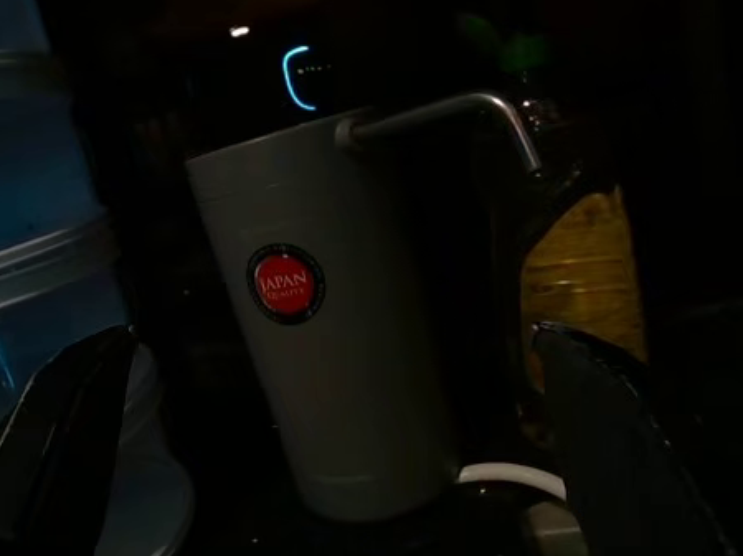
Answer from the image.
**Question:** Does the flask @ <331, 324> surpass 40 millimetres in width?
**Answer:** yep

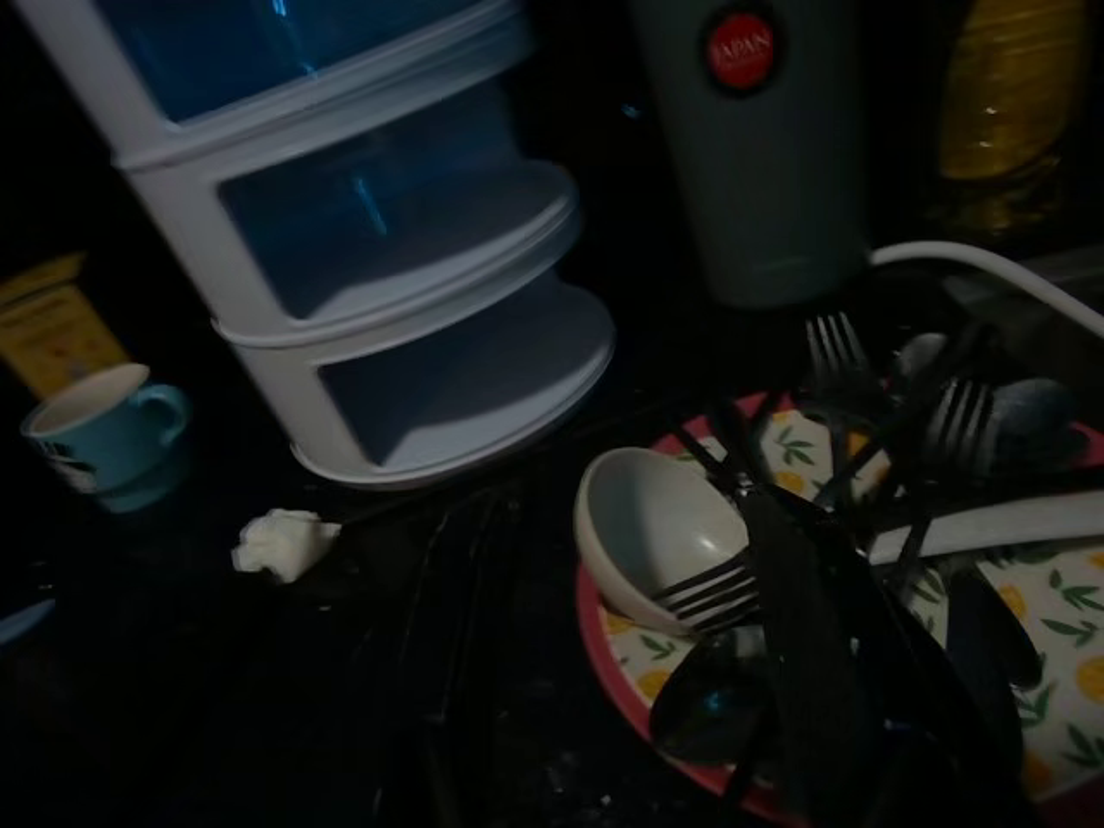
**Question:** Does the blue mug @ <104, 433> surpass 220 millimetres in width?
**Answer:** nope

